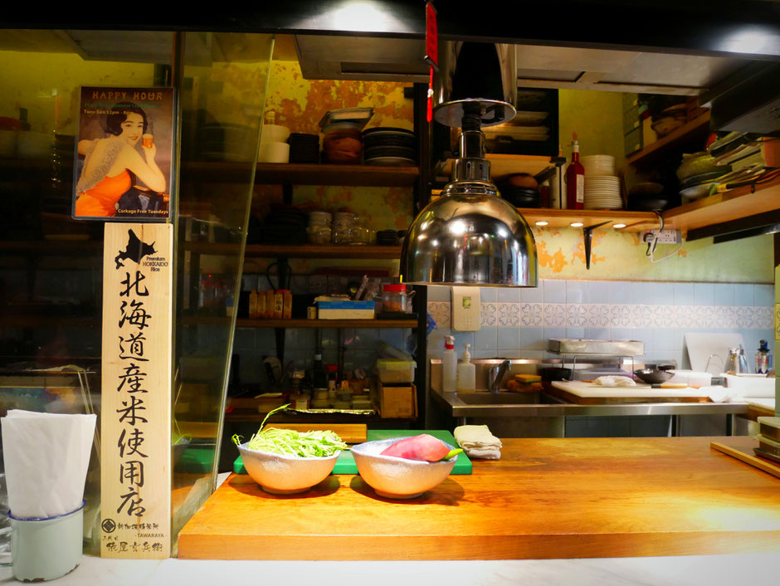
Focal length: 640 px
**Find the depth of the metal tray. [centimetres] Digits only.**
224.1

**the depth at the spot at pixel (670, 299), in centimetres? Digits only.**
239.3

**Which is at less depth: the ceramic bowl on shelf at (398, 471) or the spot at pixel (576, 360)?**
ceramic bowl on shelf at (398, 471)

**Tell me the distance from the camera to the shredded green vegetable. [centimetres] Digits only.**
110.7

